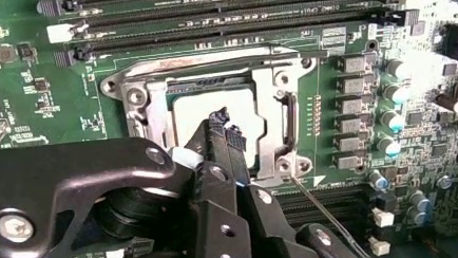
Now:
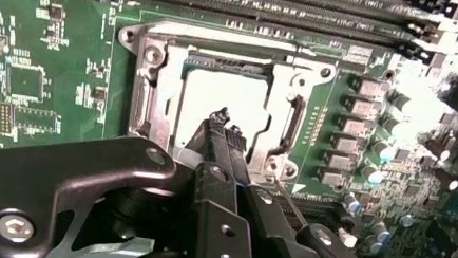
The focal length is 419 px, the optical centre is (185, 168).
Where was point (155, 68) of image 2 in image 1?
[142, 107]
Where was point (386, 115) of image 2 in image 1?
[384, 84]
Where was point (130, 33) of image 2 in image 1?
[111, 83]
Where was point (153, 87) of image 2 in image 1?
[145, 125]
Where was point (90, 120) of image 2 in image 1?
hidden
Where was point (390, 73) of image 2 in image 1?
[373, 43]
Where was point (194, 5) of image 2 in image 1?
[160, 40]
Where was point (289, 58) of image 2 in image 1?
[266, 61]
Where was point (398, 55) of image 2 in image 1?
[373, 24]
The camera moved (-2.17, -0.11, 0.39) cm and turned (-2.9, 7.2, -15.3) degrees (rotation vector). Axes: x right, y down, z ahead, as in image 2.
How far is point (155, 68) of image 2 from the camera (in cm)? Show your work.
Match in image 1: (142, 107)
Lens distortion: small
Corrected for the turn = (142, 107) rotated by (2.9, -7.2, 15.3) degrees = (109, 67)
Parallax in x = 109 - 155 = -46 px
Pixels from centre = 109 - 185 = -76 px
Depth = (focal length * move right - pixels from centre * move ahead) / parallax = (419 * (-2.17) - (-76) * 0.39) / (-46) = (-909.23 - (-29.64)) / (-46) = -879.59 / (-46) = 19.1 cm
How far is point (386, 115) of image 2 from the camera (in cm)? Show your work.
Match in image 1: (384, 84)
Lens distortion: small
Corrected for the turn = (384, 84) rotated by (2.9, -7.2, 15.3) degrees = (341, 113)
Parallax in x = 341 - 386 = -45 px
Pixels from centre = 341 - 185 = 156 px
Depth = (focal length * move right - pixels from centre * move ahead) / parallax = (419 * (-2.17) - 156 * 0.39) / (-45) = (-909.23 - 60.84) / (-45) = -970.07 / (-45) = 21.6 cm
